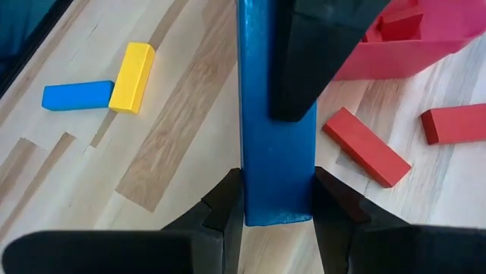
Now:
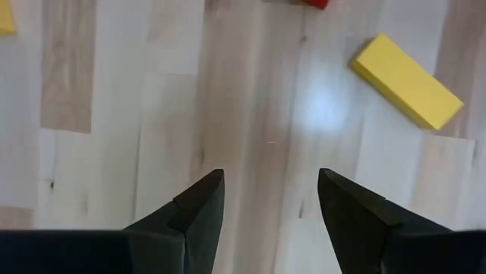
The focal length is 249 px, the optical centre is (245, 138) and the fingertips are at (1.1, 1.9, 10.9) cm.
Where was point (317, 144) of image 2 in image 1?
out of view
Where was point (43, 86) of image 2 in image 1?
[135, 159]
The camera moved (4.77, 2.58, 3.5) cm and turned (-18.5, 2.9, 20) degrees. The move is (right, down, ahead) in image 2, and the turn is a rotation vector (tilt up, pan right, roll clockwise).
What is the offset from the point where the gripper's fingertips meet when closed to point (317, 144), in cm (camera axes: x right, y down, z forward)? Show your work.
In image 1: out of view, so can't triangulate
Depth: about 19.1 cm
Right of the camera = (x - centre x) * depth / focal length = (317 - 245) * 19.1 / 249 = 5.5 cm
Down from the camera = (y - centre y) * depth / focal length = (144 - 138) * 19.1 / 249 = 0.5 cm
Offset = (right, down, depth) - fingertips = (5.5, 0.5, 19.1) - (1.1, 1.9, 10.9) = (4.4, -1.4, 8.2) cm
Between the fingers? no
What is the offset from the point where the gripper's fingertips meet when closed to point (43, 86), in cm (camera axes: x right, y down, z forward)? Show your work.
In image 1: (135, 159)
Lens distortion: small
Without the rotation = (135, 159) rotated by (18.5, -2.9, -20) degrees = (120, 119)
Disparity in x = 120 - 43 = 77 px
Pixels from centre = 120 - 245 = -125 px
Depth = (focal length * move right - pixels from centre * move ahead) / disparity = (249 * 4.77 - (-125) * 3.5) / 77 = (1187.73 - (-437.5)) / 77 = 1625.23 / 77 = 21.1 cm
Right of the camera: about -17.4 cm
Down from the camera: about -4.5 cm
Offset = (right, down, depth) - fingertips = (-17.4, -4.5, 21.1) - (1.1, 1.9, 10.9) = (-18.5, -6.4, 10.2) cm
Between the fingers? no
